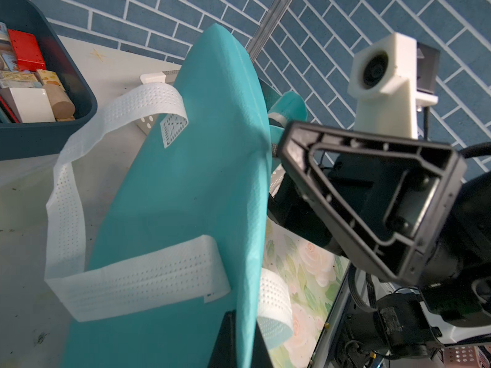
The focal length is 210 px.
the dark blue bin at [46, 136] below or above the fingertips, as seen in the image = above
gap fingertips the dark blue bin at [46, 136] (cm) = 29.1
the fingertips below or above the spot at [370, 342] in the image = above
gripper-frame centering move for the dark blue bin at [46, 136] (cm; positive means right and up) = -22.4, 4.0
